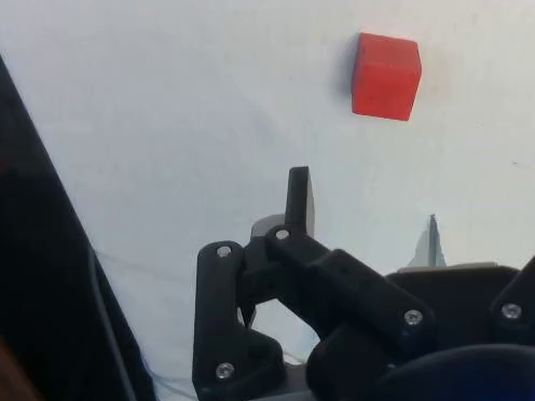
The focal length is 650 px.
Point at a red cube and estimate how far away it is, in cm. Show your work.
Location: (386, 75)
Endpoints: (380, 117), (392, 38)
Size in pixels = √((392 − 380)² + (117 − 38)²) = 80 px
Physical size ≈ 6.6 cm
Distance = focal length × physical size ÷ size in pixels = 650 × 6.6 ÷ 80 = 53.6 cm
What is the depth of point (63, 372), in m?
1.209
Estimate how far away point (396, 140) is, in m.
0.636
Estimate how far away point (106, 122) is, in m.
0.621
